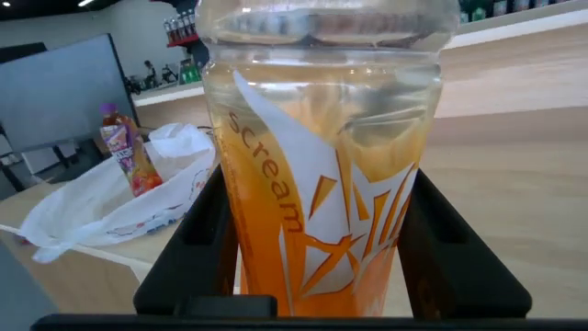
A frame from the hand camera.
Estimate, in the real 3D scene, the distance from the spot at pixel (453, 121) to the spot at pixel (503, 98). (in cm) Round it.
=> 9 centimetres.
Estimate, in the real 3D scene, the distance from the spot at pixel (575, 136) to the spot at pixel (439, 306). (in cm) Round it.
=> 55 centimetres.
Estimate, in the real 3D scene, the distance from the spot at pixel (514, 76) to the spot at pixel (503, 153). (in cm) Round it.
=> 18 centimetres.
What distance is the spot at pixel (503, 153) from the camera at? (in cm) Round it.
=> 47 centimetres.
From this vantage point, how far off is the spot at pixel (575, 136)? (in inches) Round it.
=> 18 inches.
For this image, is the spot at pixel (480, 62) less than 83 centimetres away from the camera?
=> Yes.
